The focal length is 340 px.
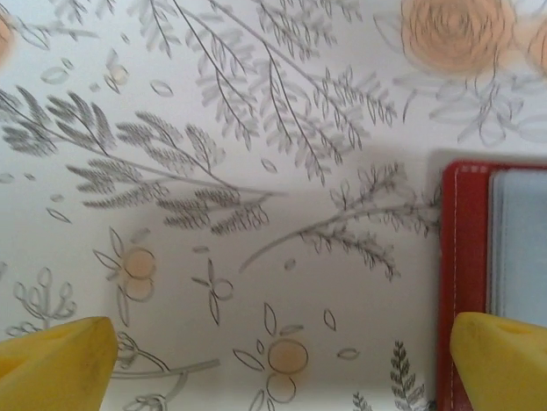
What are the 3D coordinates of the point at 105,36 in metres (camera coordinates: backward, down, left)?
(-0.124, -0.062, 0.061)

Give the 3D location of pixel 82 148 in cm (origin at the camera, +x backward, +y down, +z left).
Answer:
(-12.0, -2.0, 6.7)

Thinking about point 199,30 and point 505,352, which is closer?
point 505,352

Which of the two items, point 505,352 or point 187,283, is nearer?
point 505,352

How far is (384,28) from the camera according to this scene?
0.121 metres

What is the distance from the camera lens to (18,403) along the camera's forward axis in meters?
0.062

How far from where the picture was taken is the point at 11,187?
120 millimetres

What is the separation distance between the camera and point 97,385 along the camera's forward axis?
0.087 m

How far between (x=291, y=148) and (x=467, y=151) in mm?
60

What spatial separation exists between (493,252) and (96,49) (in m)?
0.153

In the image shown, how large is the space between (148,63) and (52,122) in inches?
1.58

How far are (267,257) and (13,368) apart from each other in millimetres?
69

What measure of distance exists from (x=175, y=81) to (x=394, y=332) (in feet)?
0.374

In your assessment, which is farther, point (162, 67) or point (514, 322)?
point (162, 67)

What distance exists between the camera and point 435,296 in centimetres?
11.1

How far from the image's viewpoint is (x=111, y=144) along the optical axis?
120mm

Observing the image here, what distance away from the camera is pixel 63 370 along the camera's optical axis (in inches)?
2.89

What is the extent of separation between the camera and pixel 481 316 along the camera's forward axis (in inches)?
3.34

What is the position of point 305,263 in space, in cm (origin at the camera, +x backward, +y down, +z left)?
(-11.3, 1.9, -1.1)

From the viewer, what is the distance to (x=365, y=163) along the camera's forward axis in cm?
11.6

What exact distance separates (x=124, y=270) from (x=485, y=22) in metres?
0.154
